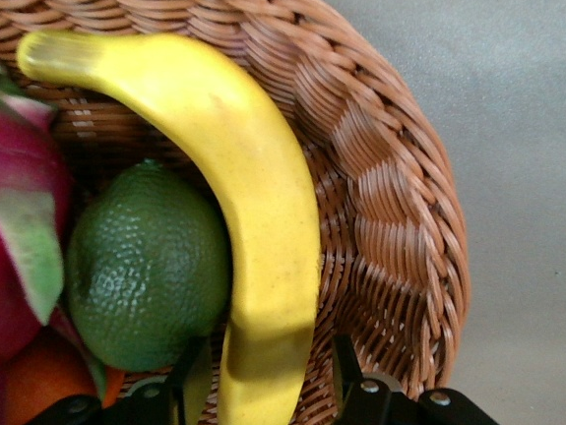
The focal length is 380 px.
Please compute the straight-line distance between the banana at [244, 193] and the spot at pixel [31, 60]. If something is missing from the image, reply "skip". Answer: about 0.084 meters
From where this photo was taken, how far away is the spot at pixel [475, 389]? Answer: about 0.218 meters
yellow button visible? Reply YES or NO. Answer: NO
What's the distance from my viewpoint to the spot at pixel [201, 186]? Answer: about 0.181 meters
